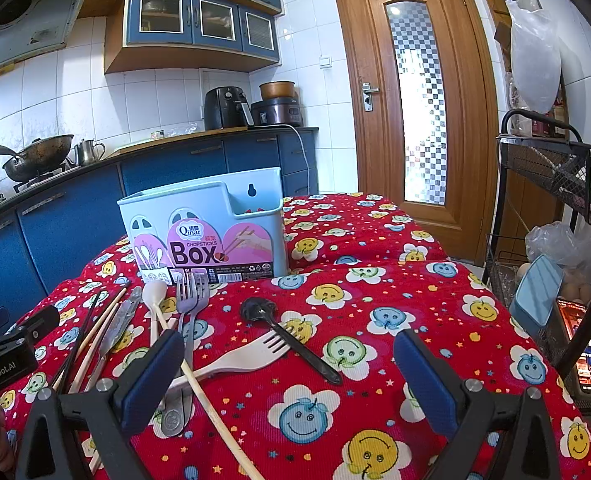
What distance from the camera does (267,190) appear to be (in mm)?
294

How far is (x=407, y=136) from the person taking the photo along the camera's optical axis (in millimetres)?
1281

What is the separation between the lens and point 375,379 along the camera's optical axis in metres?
0.131

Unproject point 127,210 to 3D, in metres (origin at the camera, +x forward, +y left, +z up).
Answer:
(0.246, 0.192, 0.037)

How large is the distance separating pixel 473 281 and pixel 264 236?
22.1cm

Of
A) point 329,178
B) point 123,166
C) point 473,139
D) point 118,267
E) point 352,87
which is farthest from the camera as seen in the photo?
point 329,178

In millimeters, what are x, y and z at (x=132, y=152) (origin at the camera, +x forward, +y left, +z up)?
(669, 526, 298)

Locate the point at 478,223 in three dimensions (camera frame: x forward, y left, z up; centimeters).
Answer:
(120.9, -106.9, 11.7)

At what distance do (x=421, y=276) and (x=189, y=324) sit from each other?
225 millimetres

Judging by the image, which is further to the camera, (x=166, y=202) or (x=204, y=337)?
(x=166, y=202)

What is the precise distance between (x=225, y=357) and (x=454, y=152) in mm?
1490

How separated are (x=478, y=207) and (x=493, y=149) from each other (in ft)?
1.156

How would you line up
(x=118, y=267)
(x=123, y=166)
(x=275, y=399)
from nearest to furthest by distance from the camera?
1. (x=275, y=399)
2. (x=118, y=267)
3. (x=123, y=166)

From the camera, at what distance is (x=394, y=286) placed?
223 mm

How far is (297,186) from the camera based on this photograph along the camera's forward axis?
1527 mm

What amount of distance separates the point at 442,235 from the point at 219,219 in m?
1.483

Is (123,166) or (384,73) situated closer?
(123,166)

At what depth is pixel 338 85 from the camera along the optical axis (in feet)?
4.517

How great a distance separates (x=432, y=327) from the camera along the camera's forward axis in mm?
163

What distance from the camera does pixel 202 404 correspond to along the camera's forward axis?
112 millimetres

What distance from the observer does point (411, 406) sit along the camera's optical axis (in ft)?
0.357

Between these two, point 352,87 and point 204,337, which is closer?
point 204,337

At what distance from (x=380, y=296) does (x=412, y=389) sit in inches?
5.29
